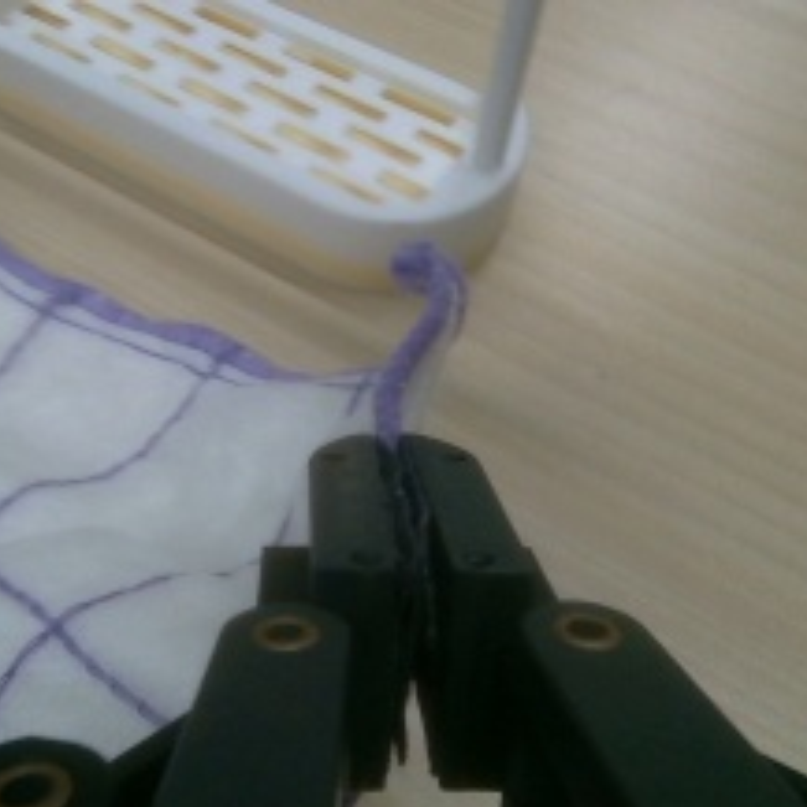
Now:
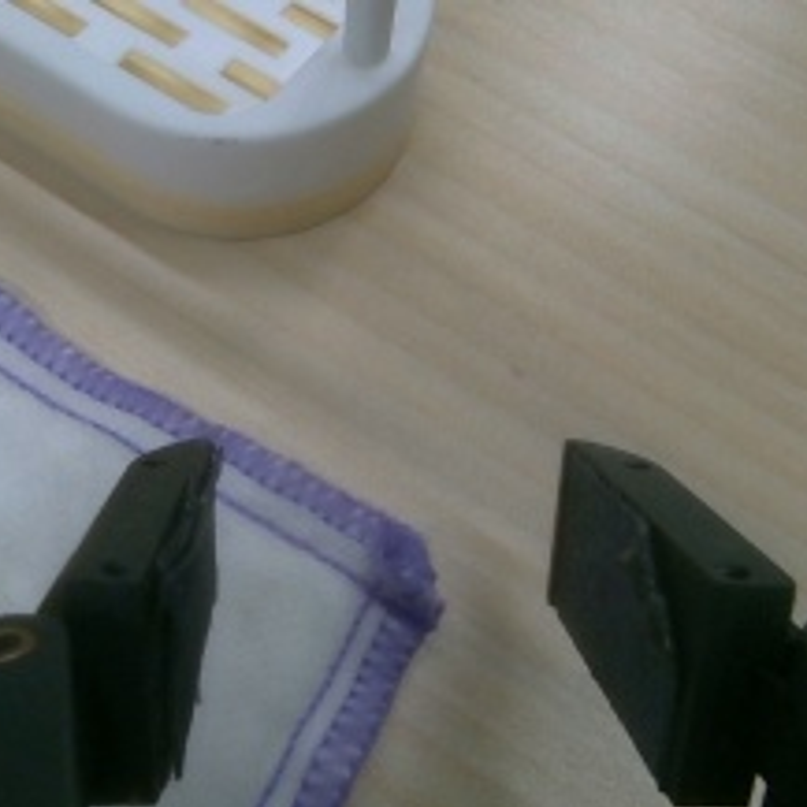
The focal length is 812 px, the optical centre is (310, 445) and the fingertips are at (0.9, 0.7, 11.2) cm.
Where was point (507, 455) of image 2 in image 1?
[600, 431]
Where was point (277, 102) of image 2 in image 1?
[429, 197]
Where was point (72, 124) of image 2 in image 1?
[287, 220]
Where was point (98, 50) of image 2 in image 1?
[291, 168]
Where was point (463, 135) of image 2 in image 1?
[546, 216]
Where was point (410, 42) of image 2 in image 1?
[517, 154]
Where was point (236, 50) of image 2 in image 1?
[383, 163]
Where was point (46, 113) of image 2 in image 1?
[267, 214]
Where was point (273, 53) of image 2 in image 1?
[410, 165]
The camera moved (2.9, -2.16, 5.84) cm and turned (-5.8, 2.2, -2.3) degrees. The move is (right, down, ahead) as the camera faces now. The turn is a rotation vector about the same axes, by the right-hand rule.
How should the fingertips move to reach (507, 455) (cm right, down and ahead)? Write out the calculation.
In image 1: (600, 431)
Lens distortion: small
With the camera's turn undone = (600, 431) rotated by (5.8, -2.2, 2.3) degrees = (569, 360)
Shift in y = 360 - 455 = -95 px
Pixels from centre = 360 - 445 = -85 px
Depth = (focal length × move down - pixels from centre × move ahead) / shift = (812 × (-2.16) - (-85) × 5.84) / (-95) = (-1753.92 - (-496.4)) / (-95) = -1257.52 / (-95) = 13.2 cm
Right of the camera = (x - centre x) × depth / focal length = (507 - 310) × 13.2 / 812 = 3.2 cm
Down from the camera = (y - centre y) × depth / focal length = (455 - 445) × 13.2 / 812 = 0.2 cm
Offset = (right, down, depth) - fingertips = (3.2, 0.2, 13.2) - (0.9, 0.7, 11.2) = (2.3, -0.5, 2.0) cm
Would closing now pinch that exact spot? no
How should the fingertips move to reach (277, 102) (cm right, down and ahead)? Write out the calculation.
In image 1: (429, 197)
Lens distortion: small
With the camera's turn undone = (429, 197) rotated by (5.8, -2.2, 2.3) degrees = (413, 110)
Shift in x = 413 - 277 = 136 px
Pixels from centre = 413 - 310 = 103 px
Depth = (focal length × move right - pixels from centre × move ahead) / shift = (812 × 2.9 - 103 × 5.84) / 136 = (2354.8 - 601.52) / 136 = 1753.28 / 136 = 12.9 cm
Right of the camera = (x - centre x) × depth / focal length = (277 - 310) × 12.9 / 812 = -0.5 cm
Down from the camera = (y - centre y) × depth / focal length = (102 - 445) × 12.9 / 812 = -5.4 cm
Offset = (right, down, depth) - fingertips = (-0.5, -5.4, 12.9) - (0.9, 0.7, 11.2) = (-1.4, -6.1, 1.7) cm
Would closing now pinch that exact spot? no
